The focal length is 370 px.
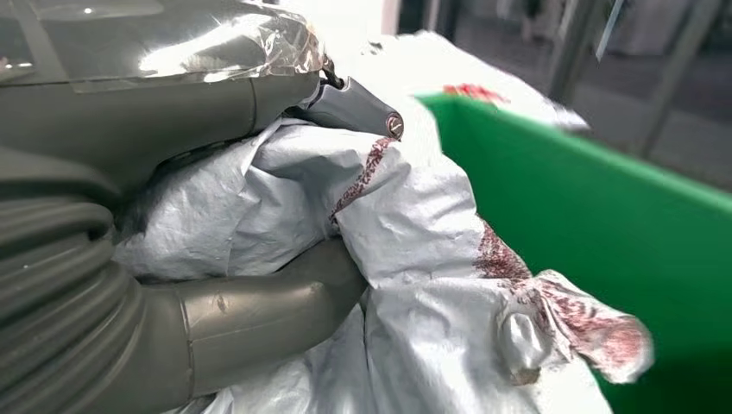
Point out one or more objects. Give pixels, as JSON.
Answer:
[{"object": "grey wrapping", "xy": [415, 234]}]

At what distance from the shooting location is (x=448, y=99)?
31.9cm
